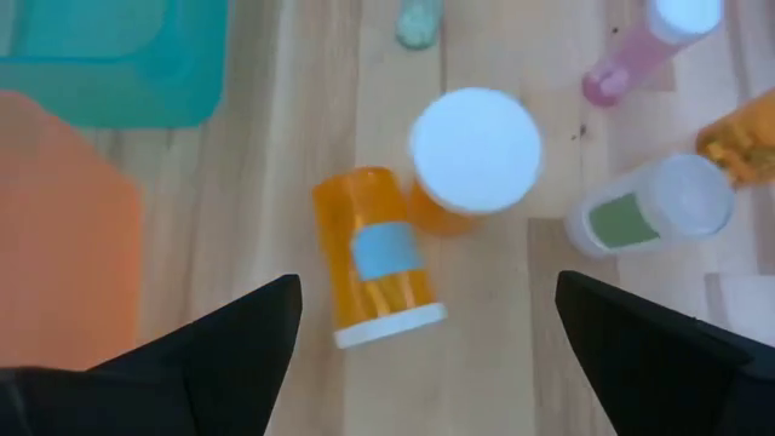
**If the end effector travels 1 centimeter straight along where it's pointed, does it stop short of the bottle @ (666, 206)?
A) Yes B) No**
A) Yes

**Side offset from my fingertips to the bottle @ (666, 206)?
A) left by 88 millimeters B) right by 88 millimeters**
B) right by 88 millimeters

